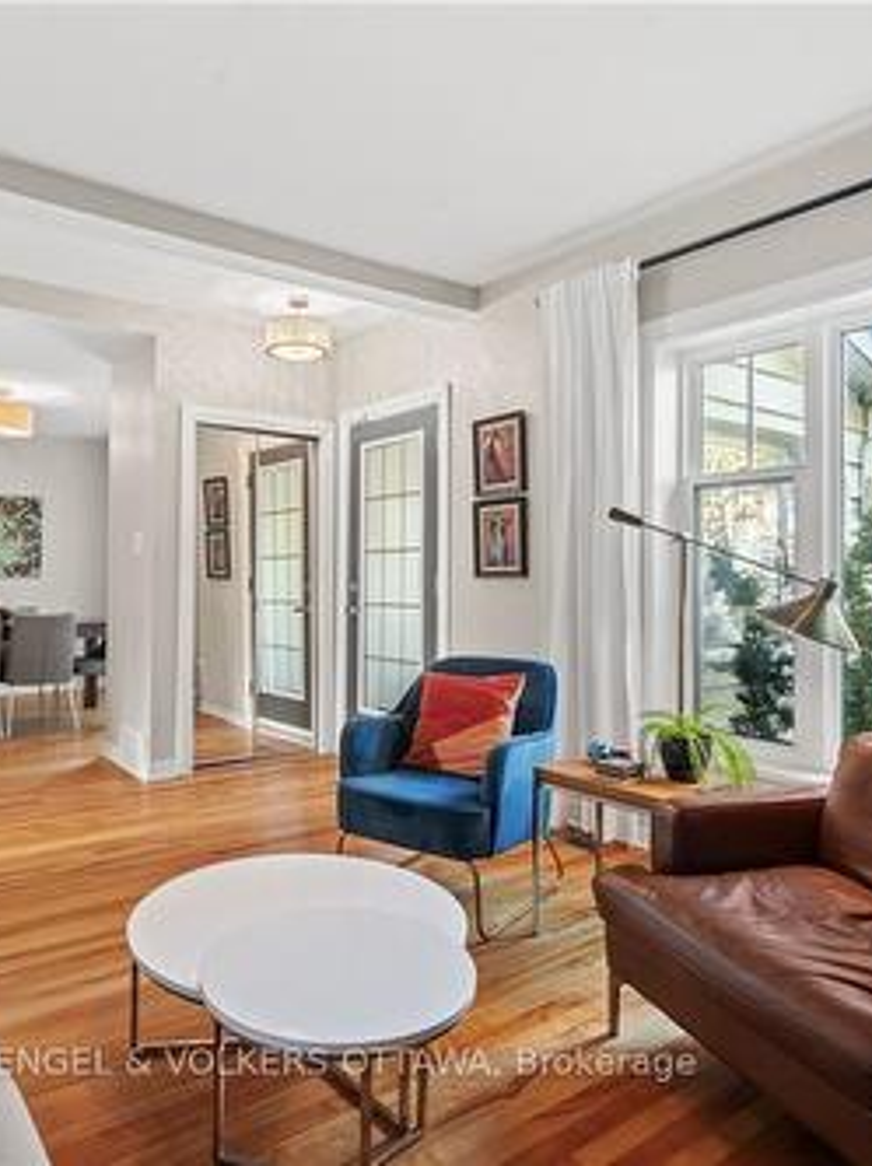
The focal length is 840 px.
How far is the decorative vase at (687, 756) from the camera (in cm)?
242.6
